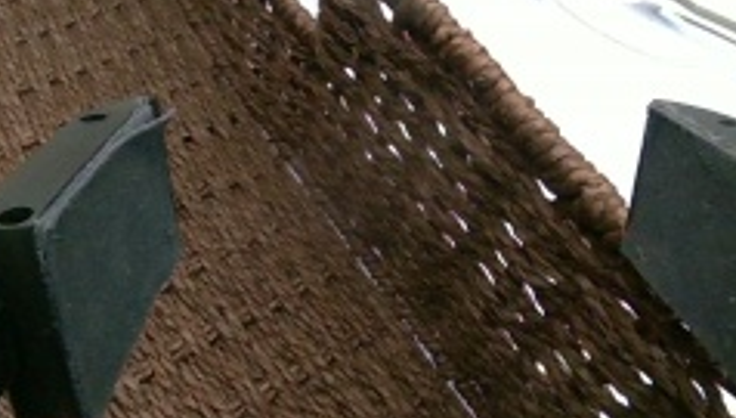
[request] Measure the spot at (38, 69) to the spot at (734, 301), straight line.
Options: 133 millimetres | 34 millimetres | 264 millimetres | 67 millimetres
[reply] 264 millimetres
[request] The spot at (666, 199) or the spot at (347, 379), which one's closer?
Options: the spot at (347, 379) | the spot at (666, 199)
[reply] the spot at (666, 199)
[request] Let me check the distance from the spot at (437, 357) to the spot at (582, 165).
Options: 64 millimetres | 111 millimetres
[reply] 111 millimetres
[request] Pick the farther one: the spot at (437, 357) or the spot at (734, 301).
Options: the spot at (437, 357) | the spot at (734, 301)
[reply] the spot at (437, 357)
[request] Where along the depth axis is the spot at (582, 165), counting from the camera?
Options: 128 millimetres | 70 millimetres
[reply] 128 millimetres
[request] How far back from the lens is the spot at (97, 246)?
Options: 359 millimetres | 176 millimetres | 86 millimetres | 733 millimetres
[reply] 86 millimetres
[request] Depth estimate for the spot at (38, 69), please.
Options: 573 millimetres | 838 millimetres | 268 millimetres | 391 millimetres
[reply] 268 millimetres
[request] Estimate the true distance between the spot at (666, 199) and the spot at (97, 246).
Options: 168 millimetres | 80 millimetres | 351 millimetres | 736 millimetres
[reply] 80 millimetres
